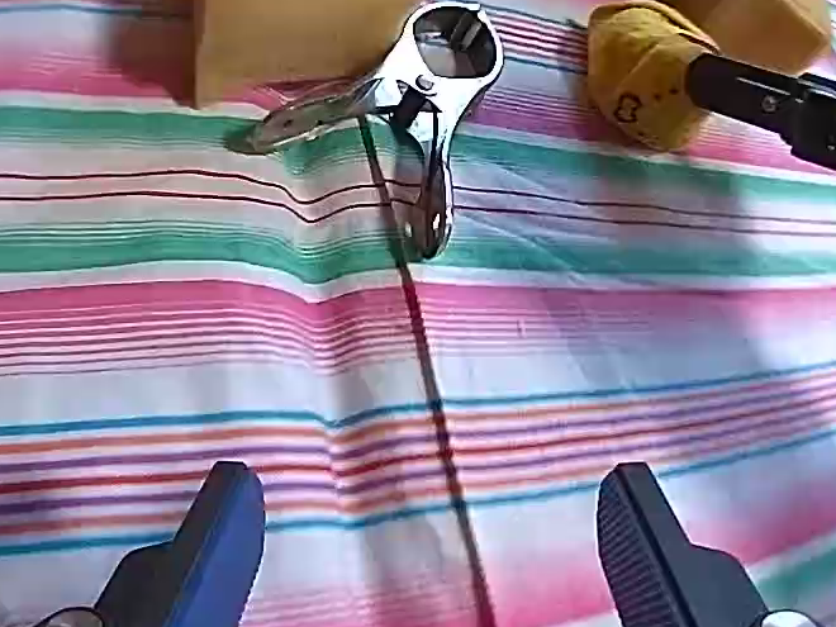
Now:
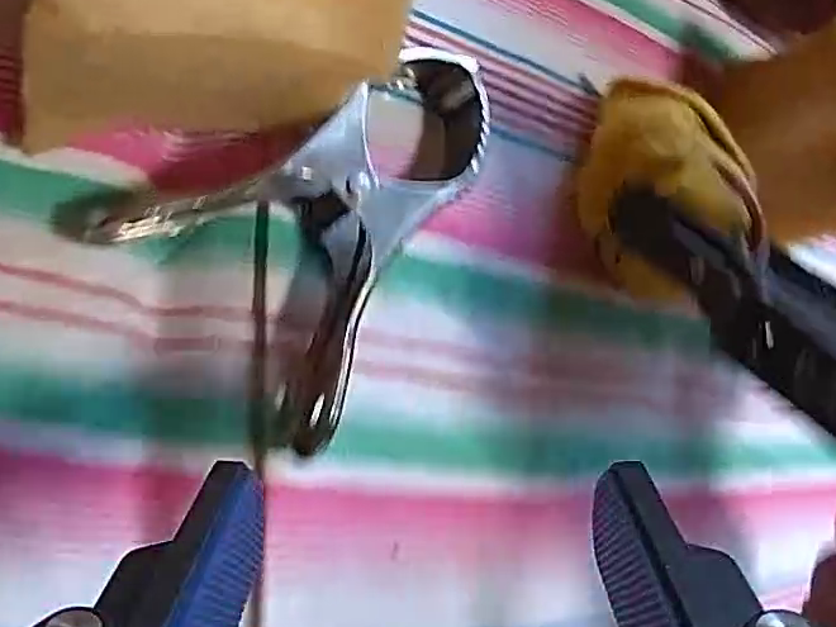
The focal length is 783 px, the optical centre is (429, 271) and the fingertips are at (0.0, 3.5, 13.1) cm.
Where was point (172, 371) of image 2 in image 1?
[328, 229]
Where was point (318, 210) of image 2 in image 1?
[401, 114]
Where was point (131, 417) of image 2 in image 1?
[308, 260]
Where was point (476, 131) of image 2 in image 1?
[493, 51]
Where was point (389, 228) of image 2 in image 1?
[452, 113]
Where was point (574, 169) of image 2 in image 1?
[573, 75]
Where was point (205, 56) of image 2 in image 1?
[317, 1]
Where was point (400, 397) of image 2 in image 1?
[491, 226]
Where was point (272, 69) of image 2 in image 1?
[355, 10]
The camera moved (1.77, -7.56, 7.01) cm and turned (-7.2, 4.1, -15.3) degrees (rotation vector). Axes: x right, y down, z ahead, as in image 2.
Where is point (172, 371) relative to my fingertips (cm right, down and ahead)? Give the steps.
Match in image 1: (328, 229)
Lens distortion: small
Without the rotation = (328, 229) rotated by (7.2, -4.1, 15.3) degrees = (297, 96)
Parallax in y = 96 - 371 = -275 px
Pixels from centre = 96 - 271 = -175 px
Depth = (focal length * move down - pixels from centre * move ahead) / parallax = (783 * (-7.56) - (-175) * 7.01) / (-275) = (-5919.48 - (-1226.75)) / (-275) = -4692.73 / (-275) = 17.1 cm
Right of the camera ≈ -5.8 cm
Down from the camera ≈ 2.3 cm
From the fingertips = (right, down, depth) - fingertips = (-5.8, 2.3, 17.1) - (0.0, 3.5, 13.1) = (-5.8, -1.2, 4.0) cm
Between the fingers? no
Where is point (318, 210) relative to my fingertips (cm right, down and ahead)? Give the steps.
Match in image 1: (401, 114)
Lens distortion: small
Without the rotation = (401, 114) rotated by (7.2, -4.1, 15.3) degrees = (401, -1)
Parallax in y = -1 - 210 = -211 px
Pixels from centre = -1 - 271 = -272 px
Depth = (focal length * move down - pixels from centre * move ahead) / parallax = (783 * (-7.56) - (-272) * 7.01) / (-211) = (-5919.48 - (-1906.72)) / (-211) = -4012.76 / (-211) = 19.0 cm
Right of the camera = (x - centre x) * depth / focal length = (318 - 429) * 19.0 / 783 = -2.7 cm
Down from the camera = (y - centre y) * depth / focal length = (210 - 271) * 19.0 / 783 = -1.5 cm
From the fingertips = (right, down, depth) - fingertips = (-2.7, -1.5, 19.0) - (0.0, 3.5, 13.1) = (-2.7, -5.0, 5.9) cm
Between the fingers? no
